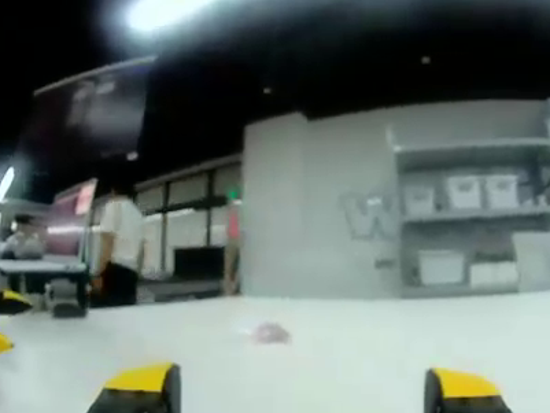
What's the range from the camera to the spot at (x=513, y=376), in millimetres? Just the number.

201

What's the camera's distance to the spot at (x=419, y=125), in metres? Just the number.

3.143

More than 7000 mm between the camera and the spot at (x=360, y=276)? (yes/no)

no

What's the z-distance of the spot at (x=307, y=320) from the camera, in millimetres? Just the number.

707

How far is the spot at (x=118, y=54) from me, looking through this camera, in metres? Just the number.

2.375

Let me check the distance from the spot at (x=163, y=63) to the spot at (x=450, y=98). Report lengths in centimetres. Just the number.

347.9

